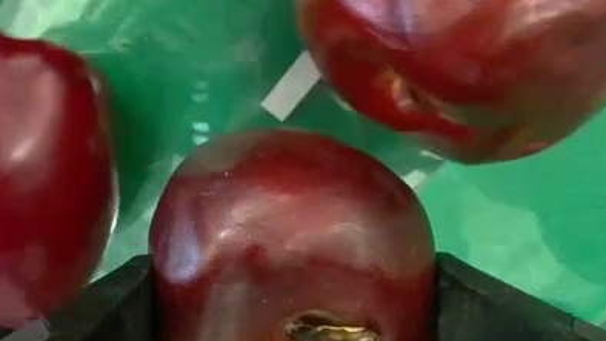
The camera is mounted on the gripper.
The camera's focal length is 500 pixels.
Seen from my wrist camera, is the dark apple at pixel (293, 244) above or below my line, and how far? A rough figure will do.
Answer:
up by 2 cm
